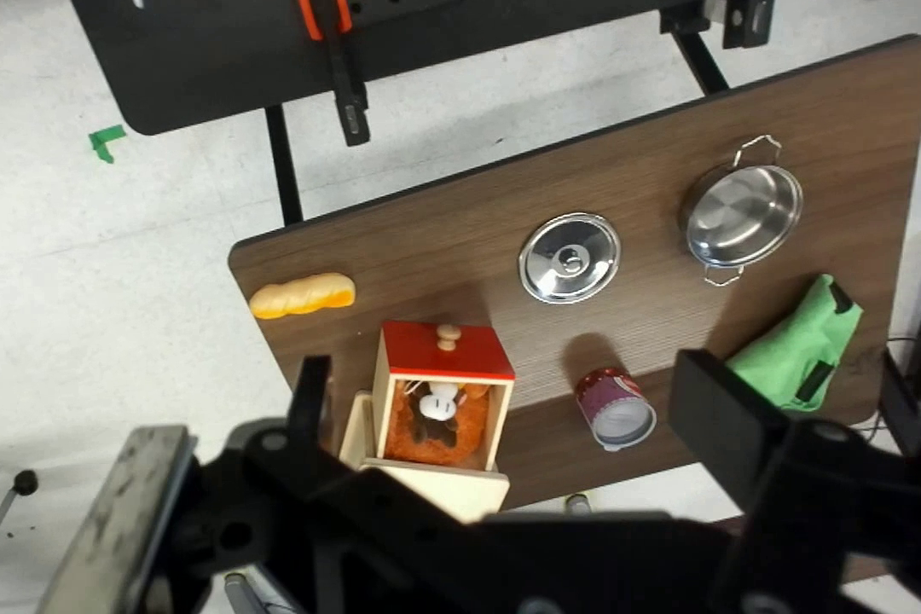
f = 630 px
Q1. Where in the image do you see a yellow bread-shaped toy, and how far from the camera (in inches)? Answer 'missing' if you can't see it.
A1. [303, 297], 23.4 inches

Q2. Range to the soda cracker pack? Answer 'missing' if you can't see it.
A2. missing

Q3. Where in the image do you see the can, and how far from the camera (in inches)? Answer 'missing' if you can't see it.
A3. [615, 410], 24.4 inches

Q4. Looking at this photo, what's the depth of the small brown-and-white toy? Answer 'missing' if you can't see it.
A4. 23.8 inches.

